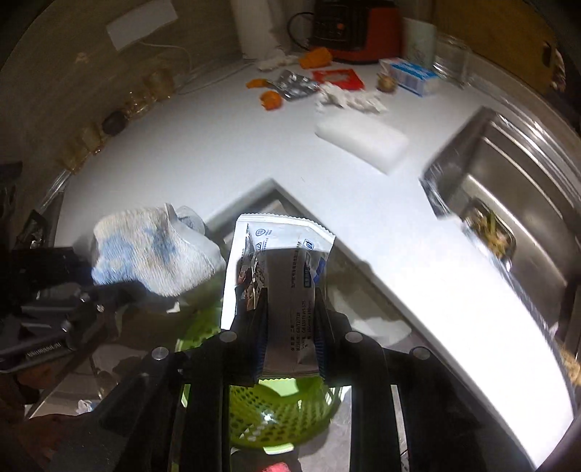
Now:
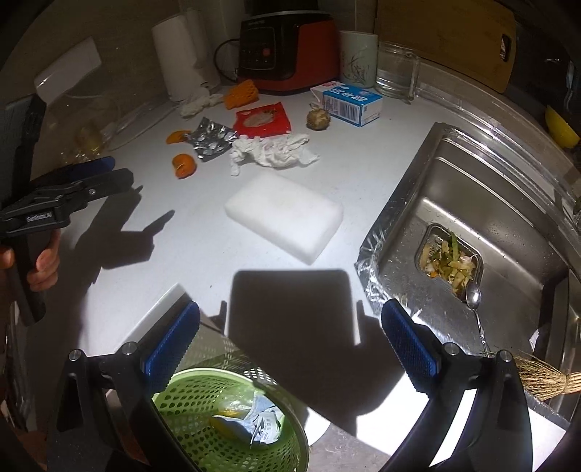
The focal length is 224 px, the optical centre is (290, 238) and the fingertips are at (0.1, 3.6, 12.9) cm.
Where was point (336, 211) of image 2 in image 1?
[407, 139]
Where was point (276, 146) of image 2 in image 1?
[354, 95]
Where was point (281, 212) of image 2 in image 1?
[367, 135]
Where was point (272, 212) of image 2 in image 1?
[360, 134]
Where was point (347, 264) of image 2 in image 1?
[415, 179]
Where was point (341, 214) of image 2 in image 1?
[409, 145]
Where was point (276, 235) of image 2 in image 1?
[363, 149]
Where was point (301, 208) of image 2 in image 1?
[382, 134]
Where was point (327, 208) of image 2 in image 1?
[402, 136]
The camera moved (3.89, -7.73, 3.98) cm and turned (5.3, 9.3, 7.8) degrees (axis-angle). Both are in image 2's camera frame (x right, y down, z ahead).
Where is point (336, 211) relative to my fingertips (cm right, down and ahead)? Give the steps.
Same point in image 1: (407, 139)
Lens distortion: too large to triangulate
Depth ≈ 18.9 cm
Right of the camera ≈ 4.0 cm
Down from the camera ≈ -2.4 cm
Offset = (right, down, depth) − fingertips = (4.0, -2.4, 18.9) − (0.1, 3.6, 12.9) = (3.9, -6.0, 6.0) cm
Is that point where the fingertips would close? no
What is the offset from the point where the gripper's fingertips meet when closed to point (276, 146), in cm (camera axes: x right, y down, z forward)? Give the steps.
Same point in image 1: (354, 95)
Lens distortion: too large to triangulate
Depth ≈ 25.9 cm
Right of the camera ≈ -1.8 cm
Down from the camera ≈ -11.3 cm
Offset = (right, down, depth) − fingertips = (-1.8, -11.3, 25.9) − (0.1, 3.6, 12.9) = (-1.9, -14.9, 13.0) cm
Is that point where the fingertips would close? no
